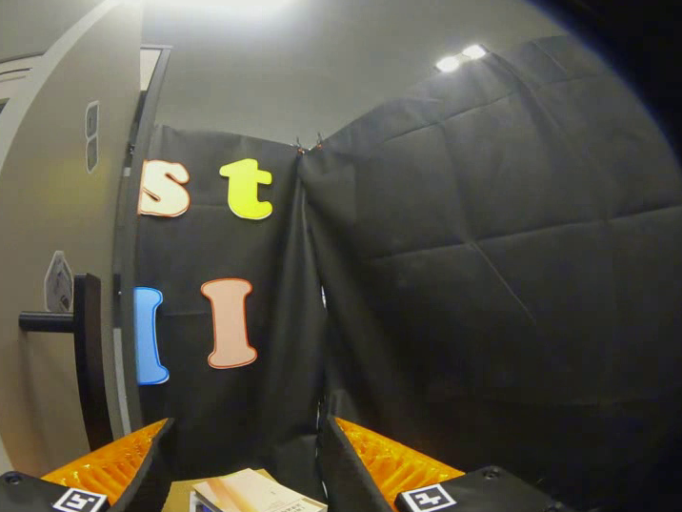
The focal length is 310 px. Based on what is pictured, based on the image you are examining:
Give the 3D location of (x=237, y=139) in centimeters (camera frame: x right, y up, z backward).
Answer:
(-38.5, 55.7, -112.2)

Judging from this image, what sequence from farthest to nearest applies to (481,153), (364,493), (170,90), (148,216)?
(170,90), (148,216), (481,153), (364,493)

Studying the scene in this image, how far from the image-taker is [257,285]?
1005mm

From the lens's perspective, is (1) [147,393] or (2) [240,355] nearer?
(1) [147,393]

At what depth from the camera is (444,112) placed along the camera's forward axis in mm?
731

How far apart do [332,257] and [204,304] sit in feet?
1.51

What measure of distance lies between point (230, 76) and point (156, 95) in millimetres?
1063

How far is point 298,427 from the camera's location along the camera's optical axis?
0.92 m

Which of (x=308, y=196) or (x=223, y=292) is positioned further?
(x=308, y=196)

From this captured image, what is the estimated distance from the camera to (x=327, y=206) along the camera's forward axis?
1071 millimetres

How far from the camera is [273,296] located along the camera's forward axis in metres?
1.03

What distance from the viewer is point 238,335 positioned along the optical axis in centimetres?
91.2

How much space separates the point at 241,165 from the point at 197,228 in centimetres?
36.2

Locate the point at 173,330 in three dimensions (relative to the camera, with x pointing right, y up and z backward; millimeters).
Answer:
(-490, -248, -775)

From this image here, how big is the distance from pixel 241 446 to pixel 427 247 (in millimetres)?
927

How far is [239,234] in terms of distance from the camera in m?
1.01

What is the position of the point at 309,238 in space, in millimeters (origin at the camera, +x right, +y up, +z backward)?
(-118, 73, -1146)

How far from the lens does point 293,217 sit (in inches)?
46.32

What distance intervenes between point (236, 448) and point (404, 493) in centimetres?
104.8

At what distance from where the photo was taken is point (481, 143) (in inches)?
25.07

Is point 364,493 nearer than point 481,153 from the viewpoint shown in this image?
Yes

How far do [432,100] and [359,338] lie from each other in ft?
2.75

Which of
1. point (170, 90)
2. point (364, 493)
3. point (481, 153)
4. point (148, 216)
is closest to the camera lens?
point (364, 493)
